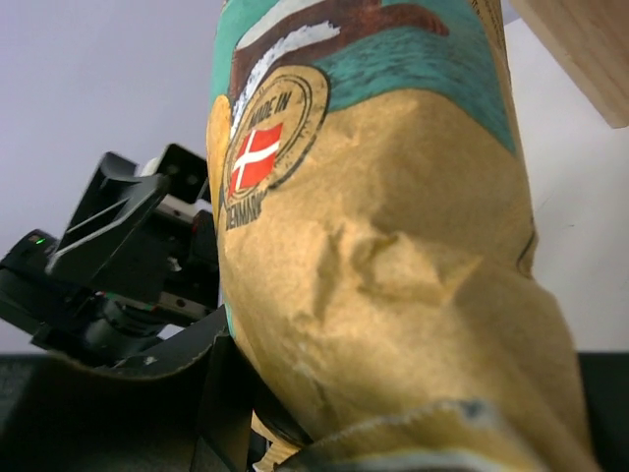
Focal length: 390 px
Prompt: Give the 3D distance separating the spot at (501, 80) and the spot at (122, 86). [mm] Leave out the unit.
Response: 640

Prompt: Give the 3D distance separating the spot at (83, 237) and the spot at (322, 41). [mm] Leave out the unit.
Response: 193

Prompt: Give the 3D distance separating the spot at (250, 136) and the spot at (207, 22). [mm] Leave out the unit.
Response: 633

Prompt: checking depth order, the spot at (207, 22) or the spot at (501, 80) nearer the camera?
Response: spot at (501, 80)

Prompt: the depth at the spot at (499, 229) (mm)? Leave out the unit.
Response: 73

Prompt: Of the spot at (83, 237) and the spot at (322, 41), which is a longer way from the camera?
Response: spot at (83, 237)

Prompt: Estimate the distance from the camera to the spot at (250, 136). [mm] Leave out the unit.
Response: 89

